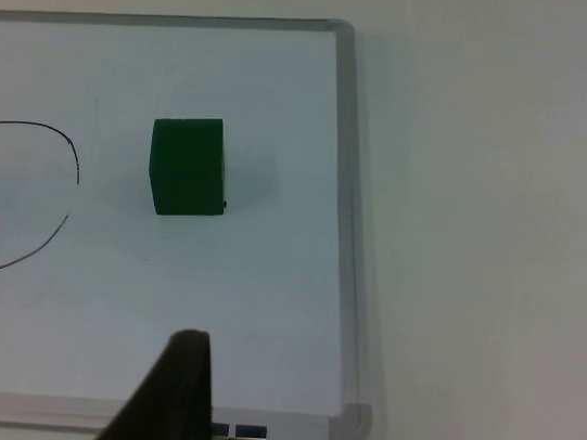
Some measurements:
Q: Give your best guess for how wide the green cube at (x=186, y=166) is. Measure in mm. A rough figure will do.
A: Approx. 49 millimetres.
Q: Report the depth value at the green cube at (x=186, y=166). Measure in mm. A rough figure will do.
A: Approx. 431 millimetres.
